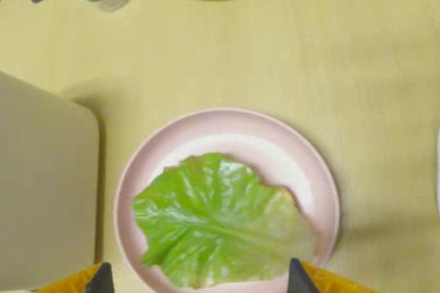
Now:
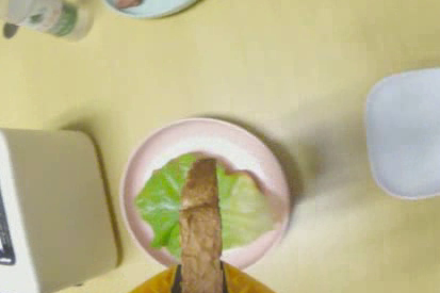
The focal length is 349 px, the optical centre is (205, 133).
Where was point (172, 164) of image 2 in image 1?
[192, 163]
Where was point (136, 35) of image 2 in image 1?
[180, 12]
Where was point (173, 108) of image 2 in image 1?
[205, 97]
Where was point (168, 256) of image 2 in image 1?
[158, 276]
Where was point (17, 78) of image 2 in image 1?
[34, 41]
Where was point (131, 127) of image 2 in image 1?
[151, 110]
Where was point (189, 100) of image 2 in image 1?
[226, 91]
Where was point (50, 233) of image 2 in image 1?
[11, 214]
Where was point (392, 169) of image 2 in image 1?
out of view
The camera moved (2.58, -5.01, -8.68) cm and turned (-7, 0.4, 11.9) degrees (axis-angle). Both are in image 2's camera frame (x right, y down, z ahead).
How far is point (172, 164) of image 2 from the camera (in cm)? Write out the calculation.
Match in image 1: (192, 163)
Lens distortion: too large to triangulate
Estimated depth ≈ 41.7 cm
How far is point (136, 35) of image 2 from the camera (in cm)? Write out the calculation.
Match in image 1: (180, 12)
Lens distortion: too large to triangulate
Estimated depth ≈ 48.0 cm
